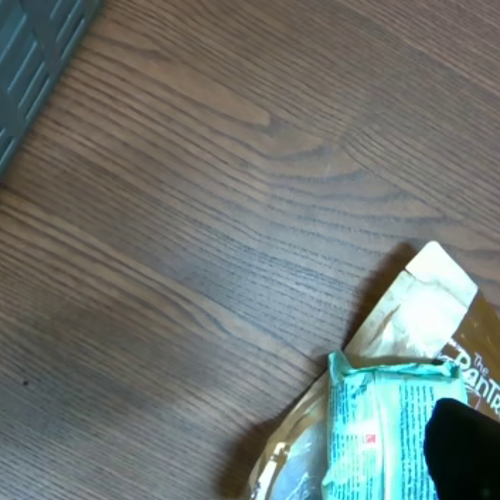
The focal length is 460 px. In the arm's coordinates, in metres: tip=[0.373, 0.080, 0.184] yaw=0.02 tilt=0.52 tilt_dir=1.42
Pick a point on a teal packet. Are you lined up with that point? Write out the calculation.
Teal packet: at (383, 397)
Going straight down, the gripper lands at: (171, 326)
Gap right in the image: about 0.114 m
Gap up in the image: about -0.034 m
Image right, in the arm's axes = (cos(yaw), sin(yaw)) = (cos(0.02), sin(0.02)) = (1.000, 0.020)
Image up, in the arm's axes = (-sin(yaw), cos(yaw)) = (-0.020, 1.000)
Move = gap right * image right + gap up * image up = 0.114 * (1.000, 0.020) + (-0.034) * (-0.020, 1.000) = (0.115, -0.032) m
Target = tip + move = (0.373, 0.080) + (0.115, -0.032) = (0.488, 0.048) m
Distance to move = sqrt(0.115^2 + (-0.032)^2) = 0.119 m
Lined up (within 0.02 m)? 0.119 >= 0.02, so no
